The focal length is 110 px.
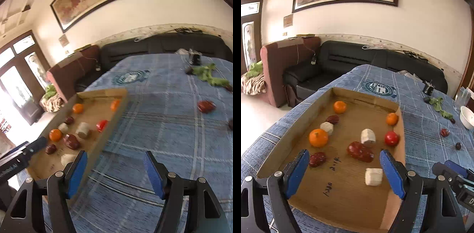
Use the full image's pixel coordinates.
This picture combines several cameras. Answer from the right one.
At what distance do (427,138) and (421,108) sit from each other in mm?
160

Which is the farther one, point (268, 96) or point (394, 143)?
point (268, 96)

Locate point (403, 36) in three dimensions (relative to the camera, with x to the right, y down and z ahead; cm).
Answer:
(66.4, -109.0, 116.5)

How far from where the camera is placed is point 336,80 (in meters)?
0.440

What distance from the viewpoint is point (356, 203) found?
13.4 centimetres

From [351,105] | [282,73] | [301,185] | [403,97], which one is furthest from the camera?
[282,73]

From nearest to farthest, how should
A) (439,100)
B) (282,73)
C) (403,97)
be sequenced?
1. (403,97)
2. (439,100)
3. (282,73)

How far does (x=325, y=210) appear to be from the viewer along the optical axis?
0.384 ft

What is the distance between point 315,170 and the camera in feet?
0.535

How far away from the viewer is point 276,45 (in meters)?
0.844

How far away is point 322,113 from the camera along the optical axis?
0.275 m

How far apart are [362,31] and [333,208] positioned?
1.799 meters

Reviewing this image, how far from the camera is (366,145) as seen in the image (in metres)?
0.212

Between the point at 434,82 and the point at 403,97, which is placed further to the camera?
the point at 434,82

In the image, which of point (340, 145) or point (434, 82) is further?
point (434, 82)

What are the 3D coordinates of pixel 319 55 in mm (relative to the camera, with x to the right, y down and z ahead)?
(-524, -897, 1410)

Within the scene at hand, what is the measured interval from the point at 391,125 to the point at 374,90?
189mm

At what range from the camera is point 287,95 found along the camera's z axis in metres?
1.303

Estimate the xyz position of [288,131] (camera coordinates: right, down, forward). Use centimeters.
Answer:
(-12.2, 2.6, 17.4)

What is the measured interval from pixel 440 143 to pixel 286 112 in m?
1.608

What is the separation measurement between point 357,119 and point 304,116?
0.128m

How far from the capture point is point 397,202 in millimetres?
119

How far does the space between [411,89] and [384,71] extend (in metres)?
0.222
